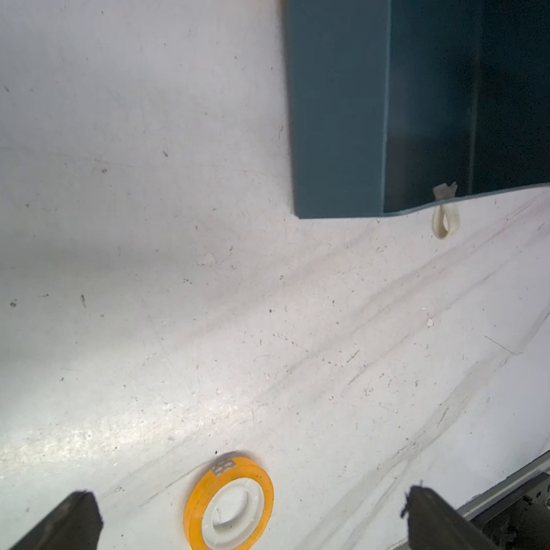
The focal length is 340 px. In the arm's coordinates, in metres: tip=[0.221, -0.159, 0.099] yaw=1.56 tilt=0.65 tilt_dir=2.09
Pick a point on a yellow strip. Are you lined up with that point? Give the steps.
Yellow strip: pixel (233, 469)
Where the gripper would land if lowered straight down: (143, 397)
Offset right in the picture ≈ 0.047 m
Offset up in the picture ≈ -0.050 m
Picture right, in the arm's axes = (cos(yaw), sin(yaw)) = (cos(1.56), sin(1.56)) = (0.011, 1.000)
Picture up, in the arm's axes = (-sin(yaw), cos(yaw)) = (-1.000, 0.011)
Move = offset right × picture right + offset up × picture up = 0.047 × (0.011, 1.000) + (-0.050) × (-1.000, 0.011) = (0.051, 0.046) m
Goal = tip + move = (0.221, -0.159) + (0.051, 0.046) = (0.272, -0.113) m
Distance to move = √(0.051² + 0.046²) = 0.069 m
Lined up (within 0.02 m)? 0.069 ≥ 0.02, so no
